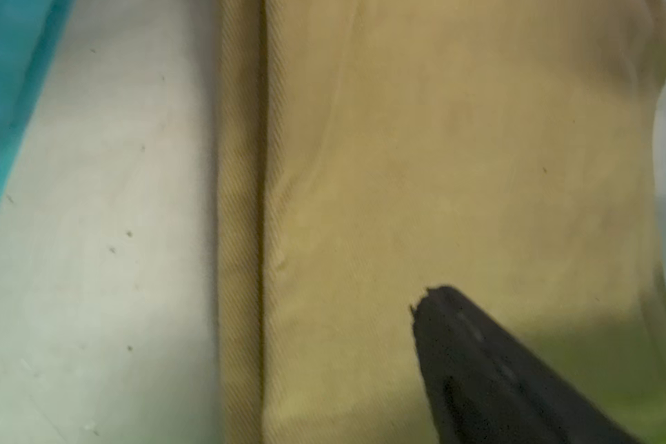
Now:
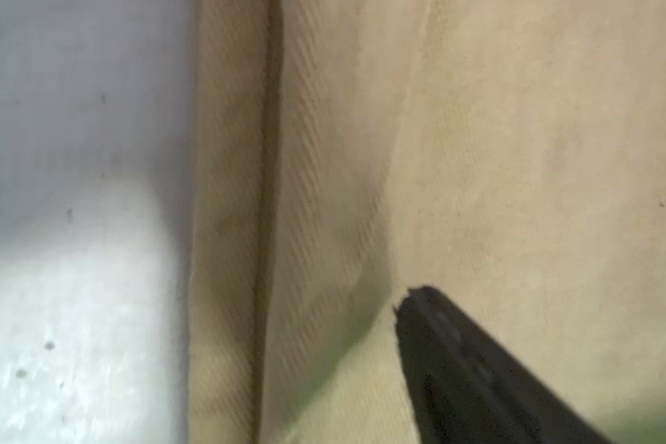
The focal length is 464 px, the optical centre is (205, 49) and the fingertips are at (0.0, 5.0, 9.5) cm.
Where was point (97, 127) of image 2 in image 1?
[159, 95]
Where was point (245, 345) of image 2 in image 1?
[252, 226]
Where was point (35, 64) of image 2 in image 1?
[126, 55]
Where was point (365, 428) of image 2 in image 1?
[329, 280]
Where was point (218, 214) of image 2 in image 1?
[234, 145]
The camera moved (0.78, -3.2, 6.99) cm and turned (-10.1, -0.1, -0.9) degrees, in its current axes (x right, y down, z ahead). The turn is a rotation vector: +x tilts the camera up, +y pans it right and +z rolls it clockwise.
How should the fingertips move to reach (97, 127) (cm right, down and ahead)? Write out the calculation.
Same point in image 1: (159, 95)
Lens distortion: small
Without the rotation = (159, 95) rotated by (10.1, 0.1, 0.9) degrees = (160, 12)
Disparity in y = 12 - 127 = -115 px
Pixels from centre = 12 - 49 = -37 px
Depth = (focal length * move down - pixels from centre * move ahead) / disparity = (464 * (-3.2) - (-37) * 6.99) / (-115) = (-1484.8 - (-258.63)) / (-115) = -1226.17 / (-115) = 10.7 cm
Right of the camera = (x - centre x) * depth / focal length = (97 - 205) * 10.7 / 464 = -2.5 cm
Down from the camera = (y - centre y) * depth / focal length = (127 - 49) * 10.7 / 464 = 1.8 cm
From the fingertips = (right, down, depth) - fingertips = (-2.5, 1.8, 10.7) - (0.0, 5.0, 9.5) = (-2.5, -3.2, 1.2) cm
If I closed now, would that point be between the fingertips? no
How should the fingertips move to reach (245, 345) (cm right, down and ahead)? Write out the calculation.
Same point in image 1: (252, 226)
Lens distortion: small
Without the rotation = (252, 226) rotated by (10.1, 0.1, 0.9) degrees = (248, 138)
Disparity in y = 138 - 345 = -207 px
Pixels from centre = 138 - 49 = 89 px
Depth = (focal length * move down - pixels from centre * move ahead) / disparity = (464 * (-3.2) - 89 * 6.99) / (-207) = (-1484.8 - 622.11) / (-207) = -2106.91 / (-207) = 10.2 cm
Right of the camera: about 0.9 cm
Down from the camera: about 6.2 cm
From the fingertips = (right, down, depth) - fingertips = (0.9, 6.2, 10.2) - (0.0, 5.0, 9.5) = (0.9, 1.2, 0.7) cm
If I closed now, would that point be between the fingertips? maybe
